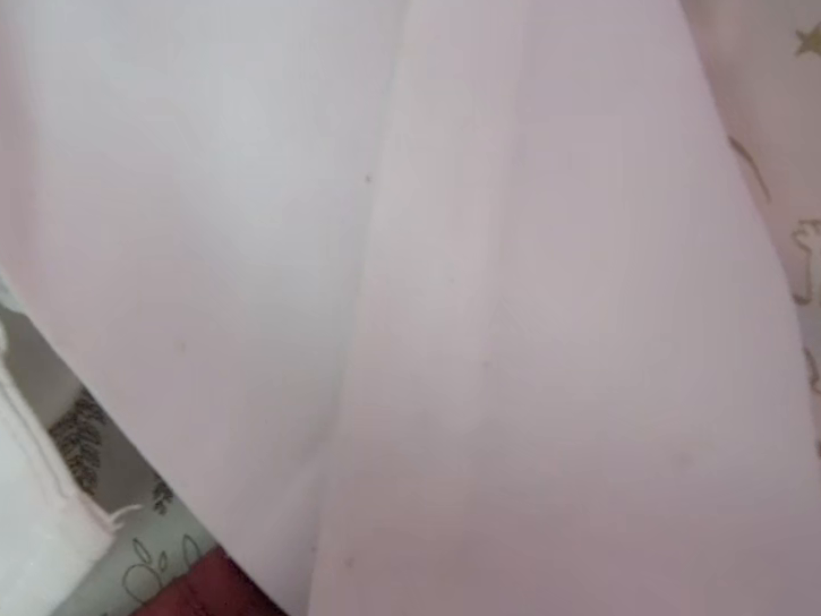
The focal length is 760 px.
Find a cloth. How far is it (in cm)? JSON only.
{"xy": [443, 519], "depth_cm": 12.7}
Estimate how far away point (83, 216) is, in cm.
13.5
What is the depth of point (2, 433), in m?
0.136
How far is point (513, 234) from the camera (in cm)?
12.8
